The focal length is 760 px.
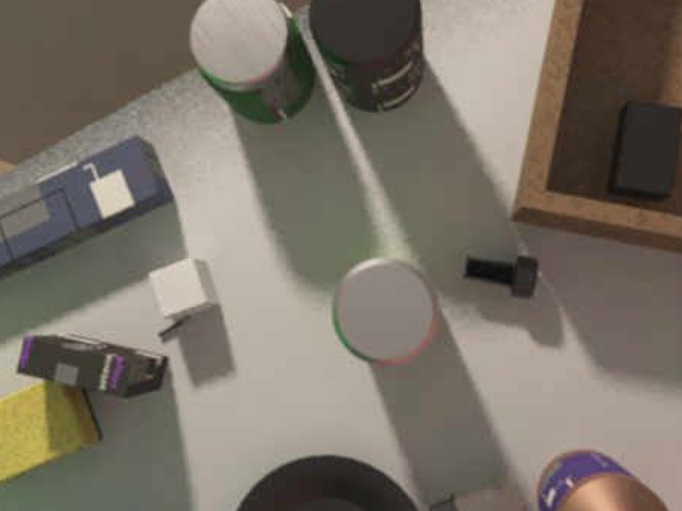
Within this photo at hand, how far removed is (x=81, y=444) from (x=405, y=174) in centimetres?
31.9

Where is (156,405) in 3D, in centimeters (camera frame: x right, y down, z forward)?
(-14.5, 11.8, 59.5)

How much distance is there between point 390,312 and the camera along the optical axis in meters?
0.456

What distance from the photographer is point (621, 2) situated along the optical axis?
1.878ft

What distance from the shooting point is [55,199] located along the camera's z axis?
0.582 m

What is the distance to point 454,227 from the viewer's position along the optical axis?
1.894ft

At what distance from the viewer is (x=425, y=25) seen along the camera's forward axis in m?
0.593

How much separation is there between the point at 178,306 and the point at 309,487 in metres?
0.167

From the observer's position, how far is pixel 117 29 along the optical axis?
3.624ft

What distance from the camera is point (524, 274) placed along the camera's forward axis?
537 millimetres

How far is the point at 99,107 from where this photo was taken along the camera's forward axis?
1299mm

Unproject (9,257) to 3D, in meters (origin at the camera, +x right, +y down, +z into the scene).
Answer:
(-0.253, 0.002, 0.583)

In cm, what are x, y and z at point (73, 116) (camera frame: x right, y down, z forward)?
(-45.0, -23.5, 128.6)

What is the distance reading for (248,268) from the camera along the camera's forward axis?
0.595m
